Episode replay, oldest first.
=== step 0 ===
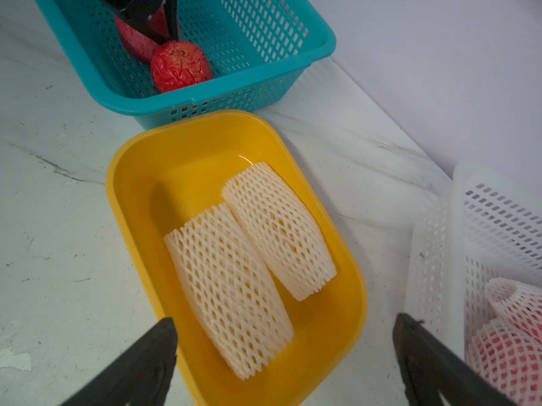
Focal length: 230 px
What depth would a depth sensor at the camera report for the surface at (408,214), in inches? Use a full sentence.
The surface at (408,214) is at a depth of 13.3 inches.

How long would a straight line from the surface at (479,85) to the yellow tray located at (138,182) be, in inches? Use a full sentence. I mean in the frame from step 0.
Measured in 3D, the distance from the surface at (479,85) to the yellow tray located at (138,182) is 18.3 inches.

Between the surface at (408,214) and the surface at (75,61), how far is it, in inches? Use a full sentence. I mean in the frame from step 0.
The direct distance between the surface at (75,61) and the surface at (408,214) works out to 16.1 inches.

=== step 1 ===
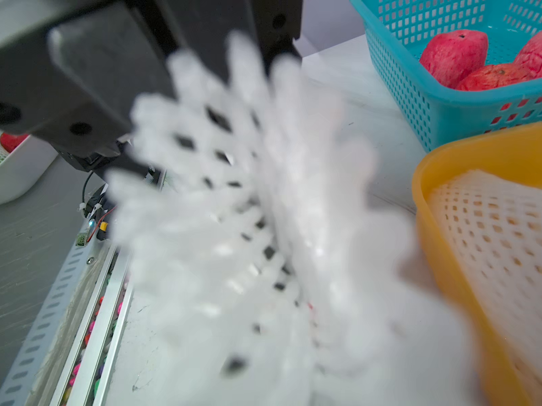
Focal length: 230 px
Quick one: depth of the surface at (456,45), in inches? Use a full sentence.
The surface at (456,45) has a depth from the camera of 9.6 inches.

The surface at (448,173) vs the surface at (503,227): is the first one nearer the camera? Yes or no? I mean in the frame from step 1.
no

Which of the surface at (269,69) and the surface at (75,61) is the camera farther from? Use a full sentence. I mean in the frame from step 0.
Comparing how far the surface at (269,69) and the surface at (75,61) are from the camera, the farther is the surface at (269,69).

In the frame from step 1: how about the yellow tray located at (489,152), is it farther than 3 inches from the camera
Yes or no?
yes

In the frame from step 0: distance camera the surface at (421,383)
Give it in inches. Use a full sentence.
Looking through the camera, the surface at (421,383) is about 3.0 inches away.

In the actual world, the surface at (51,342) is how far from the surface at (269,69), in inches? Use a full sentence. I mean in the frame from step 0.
As the crow flies, the surface at (51,342) to the surface at (269,69) is 11.5 inches.

